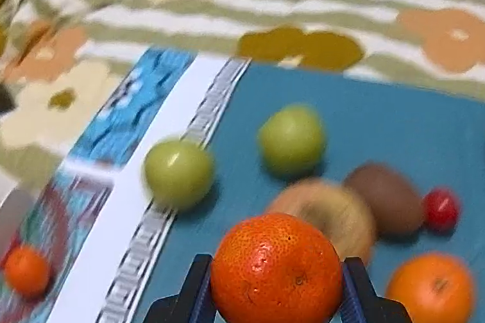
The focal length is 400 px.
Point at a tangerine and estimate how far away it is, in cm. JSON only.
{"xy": [276, 272], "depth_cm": 9.6}
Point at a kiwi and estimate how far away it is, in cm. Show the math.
Location: (390, 194)
Edge pixels: (364, 164), (413, 233)
Apparent size = sqrt((413 - 364)^2 + (233 - 164)^2) = 85 px
Actual size: about 6.1 cm
Depth = focal length * actual size / apparent size = 400 * 6.1 / 85 = 28.7 cm
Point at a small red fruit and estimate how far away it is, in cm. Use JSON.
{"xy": [440, 203], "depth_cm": 26.7}
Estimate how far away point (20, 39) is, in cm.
77.7
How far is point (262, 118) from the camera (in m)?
0.36
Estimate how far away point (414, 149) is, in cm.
33.8
